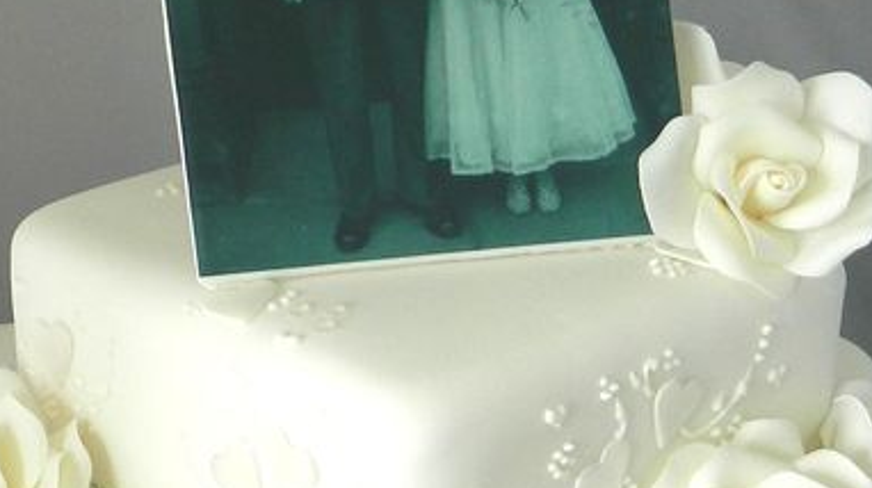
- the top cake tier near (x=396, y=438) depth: 584 millimetres.
